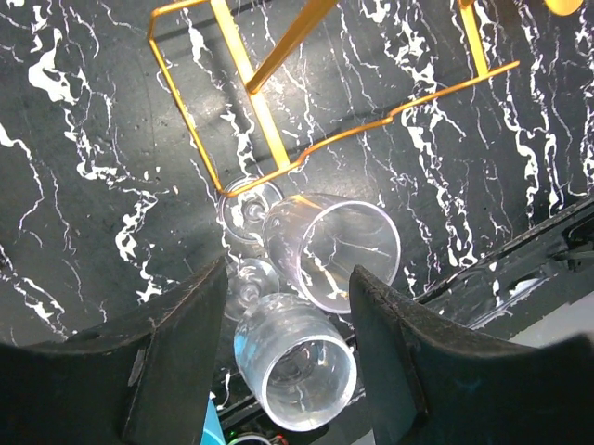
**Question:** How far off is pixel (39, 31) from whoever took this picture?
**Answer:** 0.29 meters

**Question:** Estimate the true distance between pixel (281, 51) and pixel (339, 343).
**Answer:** 0.17 meters

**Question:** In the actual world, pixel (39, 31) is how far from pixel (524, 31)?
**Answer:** 0.51 meters

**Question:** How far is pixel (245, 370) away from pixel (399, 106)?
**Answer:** 0.32 meters

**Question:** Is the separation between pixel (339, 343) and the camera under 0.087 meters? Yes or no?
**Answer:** No

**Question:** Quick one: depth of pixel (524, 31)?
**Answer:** 0.43 meters

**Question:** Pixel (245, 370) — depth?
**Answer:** 0.22 meters

